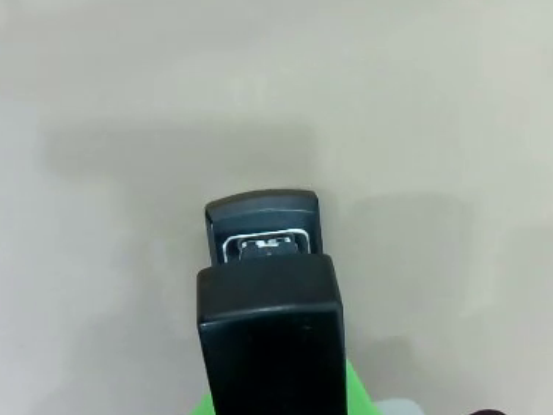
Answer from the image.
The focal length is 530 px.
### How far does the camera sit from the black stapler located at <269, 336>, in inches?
4.3

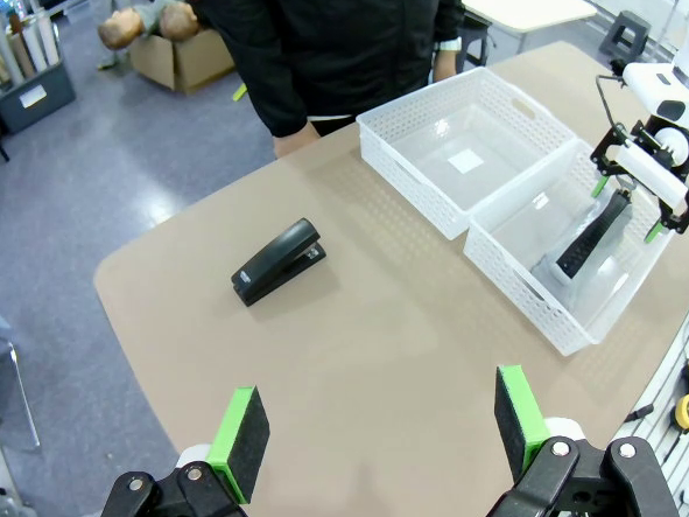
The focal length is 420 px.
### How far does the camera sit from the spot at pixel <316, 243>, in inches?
21.3

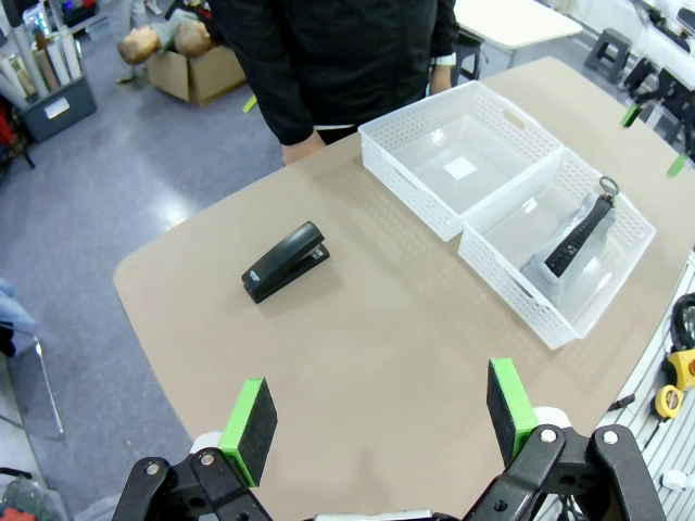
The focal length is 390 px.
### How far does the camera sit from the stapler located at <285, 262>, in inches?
18.6

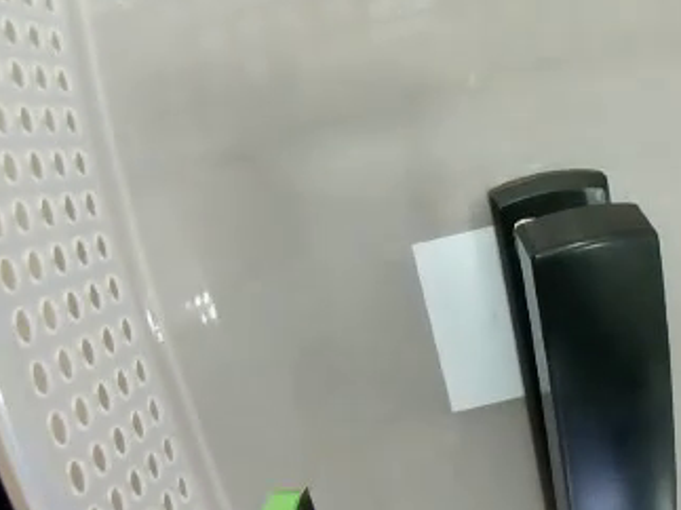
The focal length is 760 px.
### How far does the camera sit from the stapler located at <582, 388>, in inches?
6.1

